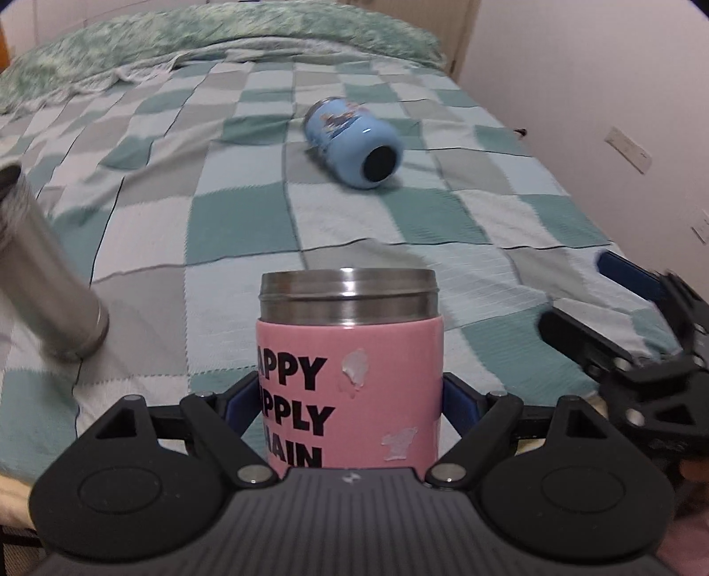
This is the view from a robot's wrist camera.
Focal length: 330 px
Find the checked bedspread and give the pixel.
<239, 222>
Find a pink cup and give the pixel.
<350, 390>
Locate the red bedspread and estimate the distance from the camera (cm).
no red bedspread in this image
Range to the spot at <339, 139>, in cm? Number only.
31.7
